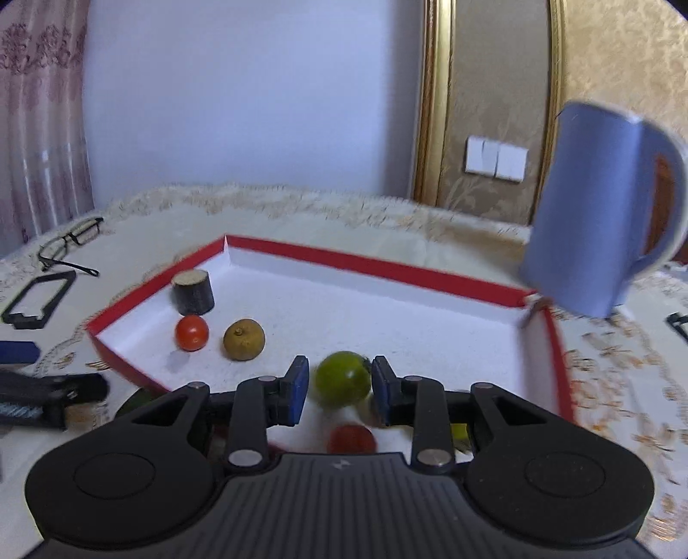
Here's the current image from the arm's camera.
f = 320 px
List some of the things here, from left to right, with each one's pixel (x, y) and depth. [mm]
1. red tomato: [191, 333], 206 mm
2. dark cylindrical sushi roll: [192, 293], 240 mm
3. yellow-green fruit: [244, 339], 200 mm
4. red tomato: [351, 438], 141 mm
5. white red-rimmed tray: [459, 332], 246 mm
6. white light switch: [474, 164], 733 mm
7. white light switch: [491, 148], 706 mm
8. white light switch: [511, 162], 713 mm

